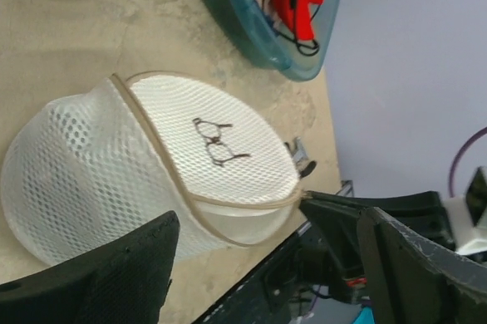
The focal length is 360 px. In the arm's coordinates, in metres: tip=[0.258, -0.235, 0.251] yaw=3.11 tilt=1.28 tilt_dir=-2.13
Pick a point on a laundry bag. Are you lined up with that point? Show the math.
Laundry bag: at (146, 147)
Where the gripper would land, going straight down: (70, 211)
Gap right in the image ≈ 0.008 m
Gap up in the image ≈ 0.037 m
Image right, in the arm's axes = (cos(yaw), sin(yaw)) = (cos(3.11), sin(3.11)) = (-1.000, 0.032)
Image up, in the arm's axes = (-sin(yaw), cos(yaw)) = (-0.032, -1.000)
Move = gap right × image right + gap up × image up = 0.008 × (-1.000, 0.032) + 0.037 × (-0.032, -1.000) = (-0.009, -0.037) m
Goal = tip + move = (0.258, -0.235) + (-0.009, -0.037) = (0.249, -0.272) m
Length of the move = √((-0.009)² + (-0.037)²) = 0.038 m
Lined up (within 0.02 m)? 0.038 ≥ 0.02, so no
